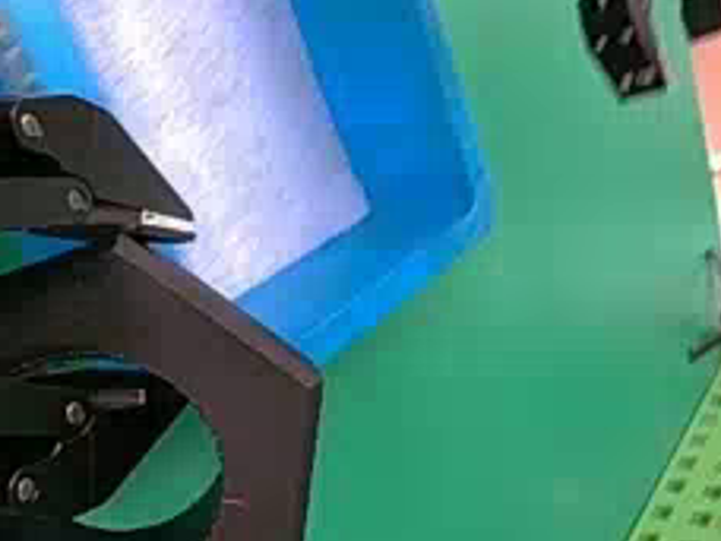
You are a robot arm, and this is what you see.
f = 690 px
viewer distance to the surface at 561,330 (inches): 27
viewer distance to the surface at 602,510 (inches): 29
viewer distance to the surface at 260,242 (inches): 17
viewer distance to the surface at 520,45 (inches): 26
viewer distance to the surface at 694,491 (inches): 32
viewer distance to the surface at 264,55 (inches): 17
